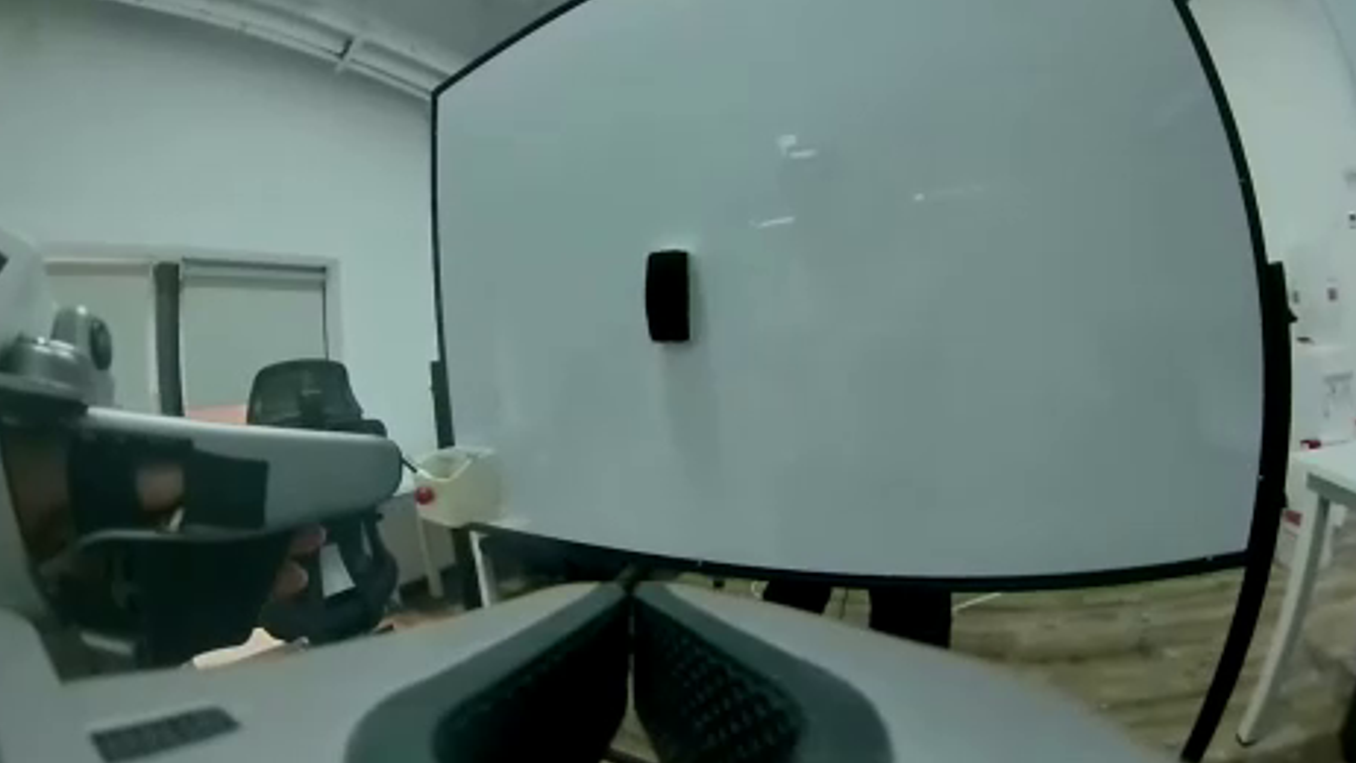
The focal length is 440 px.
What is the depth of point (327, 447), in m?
0.111
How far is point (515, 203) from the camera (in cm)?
67.7
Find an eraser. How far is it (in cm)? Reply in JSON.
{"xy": [667, 297], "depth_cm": 51.4}
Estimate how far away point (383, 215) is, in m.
2.202
